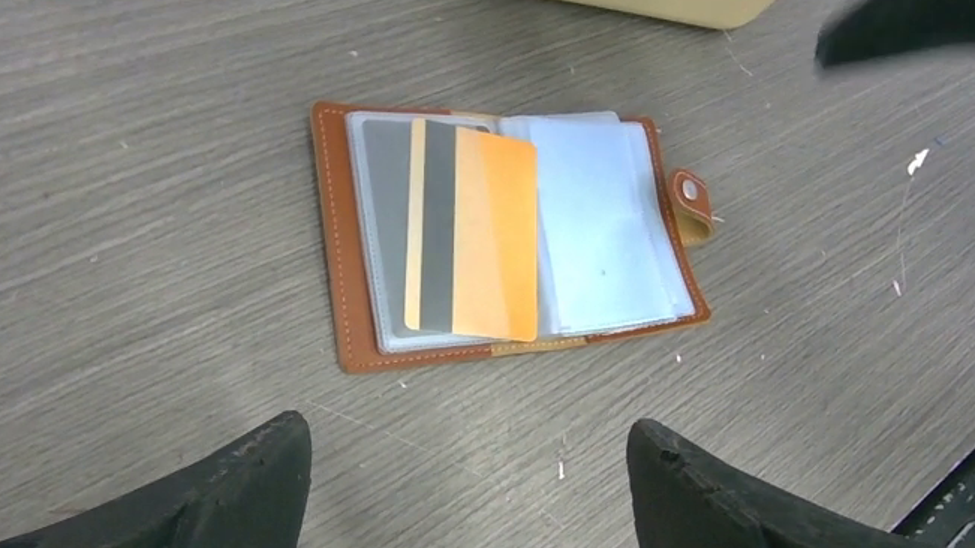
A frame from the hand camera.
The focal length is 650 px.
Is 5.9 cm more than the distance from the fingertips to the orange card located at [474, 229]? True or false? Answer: false
